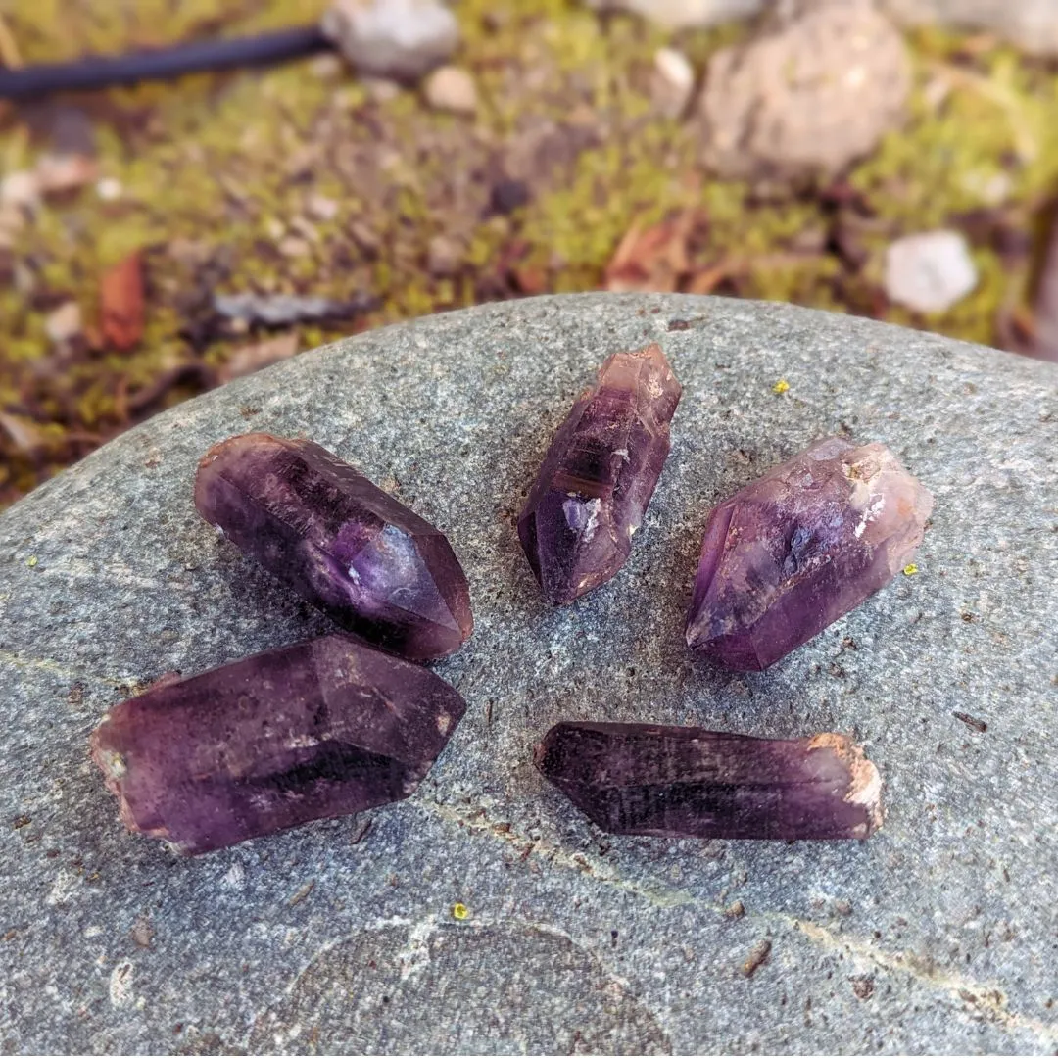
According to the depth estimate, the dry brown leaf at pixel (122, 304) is 11.3 inches from the camera.
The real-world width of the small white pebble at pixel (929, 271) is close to 0.7 inches.
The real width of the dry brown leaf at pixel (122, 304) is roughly 0.3 inches.
